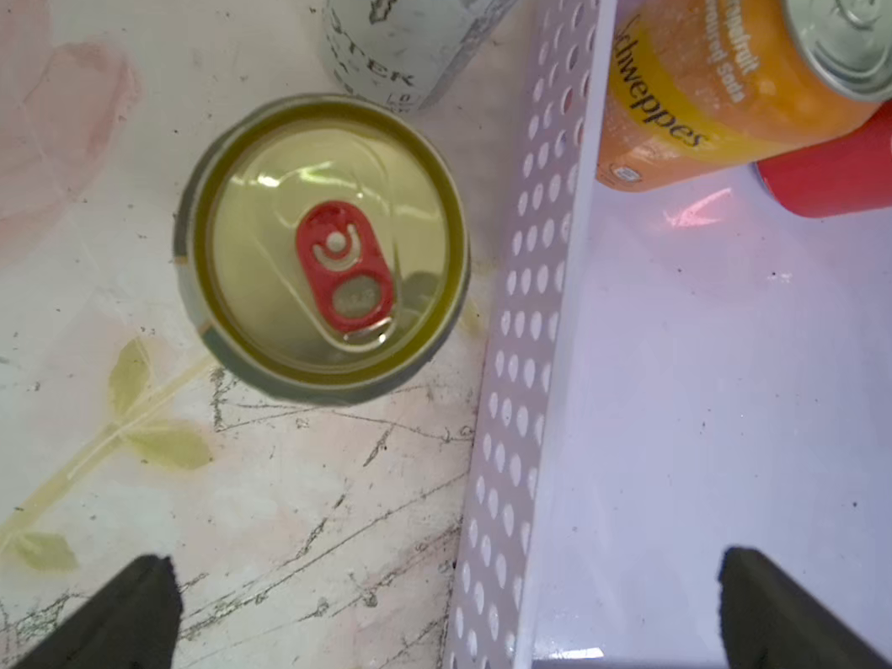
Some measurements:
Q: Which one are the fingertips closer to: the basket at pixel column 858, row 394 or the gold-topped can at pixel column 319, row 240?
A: The gold-topped can.
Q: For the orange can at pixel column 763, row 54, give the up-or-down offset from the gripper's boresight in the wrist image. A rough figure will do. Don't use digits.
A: Up sixty-six millimetres.
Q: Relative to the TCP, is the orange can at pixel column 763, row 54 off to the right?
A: Yes.
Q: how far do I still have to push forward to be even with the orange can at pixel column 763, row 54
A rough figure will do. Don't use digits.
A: Ninety-six millimetres.
